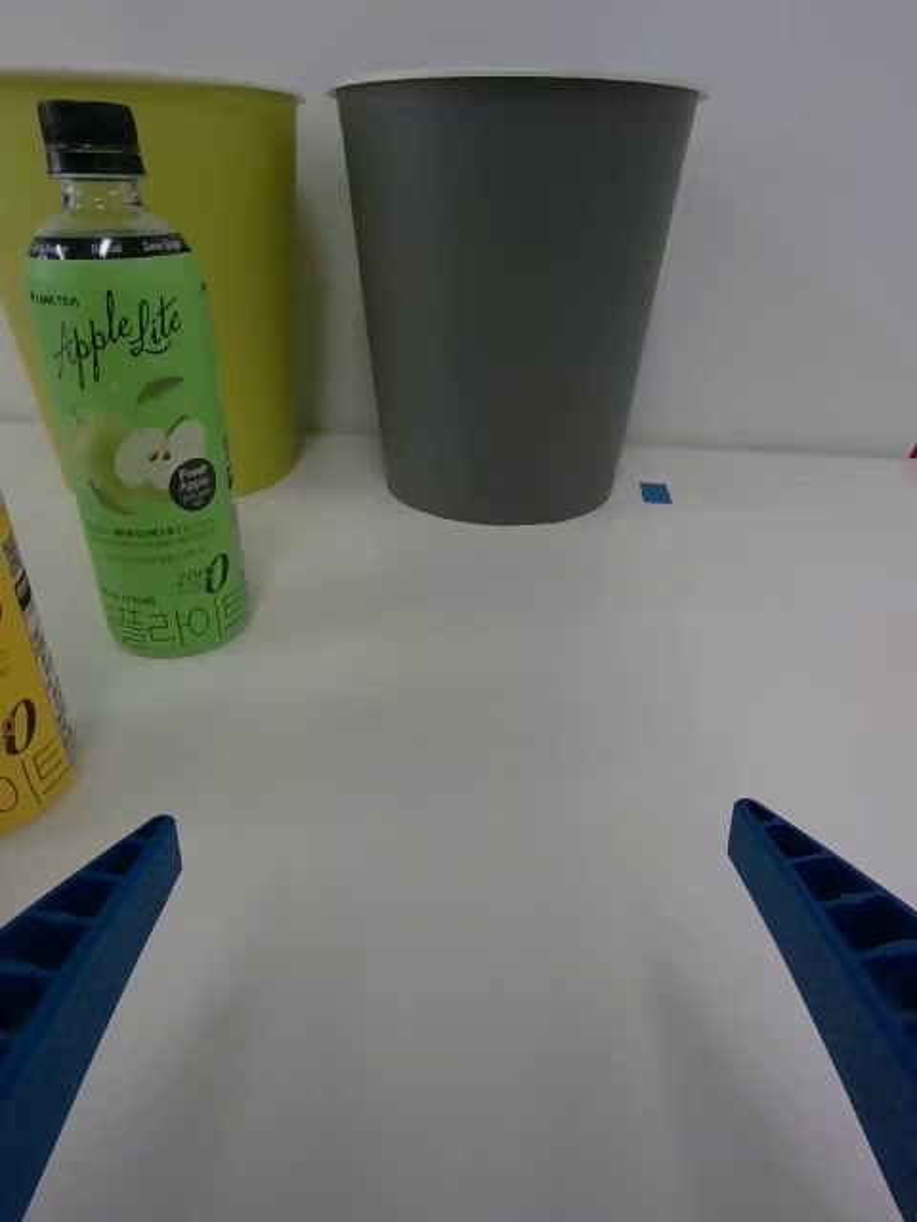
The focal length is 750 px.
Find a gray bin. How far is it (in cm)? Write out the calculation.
Location: (511, 273)
Endpoints: (517, 75), (517, 522)
Apparent size = 522 − 75 = 447 px
True size ≈ 22.8 cm
Distance = focal length × true size ÷ apparent size = 750 × 22.8 ÷ 447 = 38.3 cm
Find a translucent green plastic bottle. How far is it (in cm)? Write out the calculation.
Location: (119, 319)
Endpoints: (88, 103), (170, 655)
Apparent size = √((170 − 88)² + (655 − 103)²) = 558 px
True size ≈ 20.5 cm
Distance = focal length × true size ÷ apparent size = 750 × 20.5 ÷ 558 = 27.6 cm
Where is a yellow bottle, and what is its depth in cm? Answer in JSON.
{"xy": [37, 736], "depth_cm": 23.9}
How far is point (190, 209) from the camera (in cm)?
39.3
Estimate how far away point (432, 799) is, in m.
0.26
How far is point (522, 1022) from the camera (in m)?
0.19
